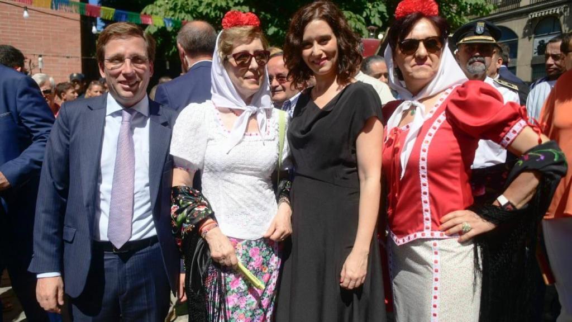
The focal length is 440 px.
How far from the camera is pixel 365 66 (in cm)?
562

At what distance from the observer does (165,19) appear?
962cm

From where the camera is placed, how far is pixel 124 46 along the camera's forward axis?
2160 mm

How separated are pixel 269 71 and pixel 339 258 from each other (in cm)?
212

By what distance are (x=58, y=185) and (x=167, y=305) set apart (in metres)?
0.83

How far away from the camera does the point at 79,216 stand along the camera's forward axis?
2.07m

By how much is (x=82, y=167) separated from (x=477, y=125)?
1.79 metres

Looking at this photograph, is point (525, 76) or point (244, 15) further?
point (525, 76)

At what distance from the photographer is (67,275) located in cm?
211

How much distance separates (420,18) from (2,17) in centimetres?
1107

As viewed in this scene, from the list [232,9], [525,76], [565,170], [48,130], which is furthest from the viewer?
[525,76]

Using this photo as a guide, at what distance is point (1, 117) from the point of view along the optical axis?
2.71 meters

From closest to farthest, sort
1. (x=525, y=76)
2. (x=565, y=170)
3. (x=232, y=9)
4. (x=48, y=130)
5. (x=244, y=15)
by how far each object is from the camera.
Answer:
(x=565, y=170)
(x=244, y=15)
(x=48, y=130)
(x=232, y=9)
(x=525, y=76)

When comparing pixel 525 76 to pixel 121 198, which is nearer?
pixel 121 198

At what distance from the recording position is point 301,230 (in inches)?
82.7

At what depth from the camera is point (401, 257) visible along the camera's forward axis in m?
2.08

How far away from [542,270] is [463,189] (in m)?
1.15

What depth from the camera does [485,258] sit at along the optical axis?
1.98 meters

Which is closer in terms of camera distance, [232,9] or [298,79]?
[298,79]

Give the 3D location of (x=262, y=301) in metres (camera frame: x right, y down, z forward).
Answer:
(-0.11, 0.69, 2.16)

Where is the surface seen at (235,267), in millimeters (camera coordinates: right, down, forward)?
(-241, 508, 2082)

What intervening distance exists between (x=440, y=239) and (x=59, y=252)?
182cm

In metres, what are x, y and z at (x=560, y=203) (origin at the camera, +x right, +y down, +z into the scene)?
(1.48, 0.23, 2.36)
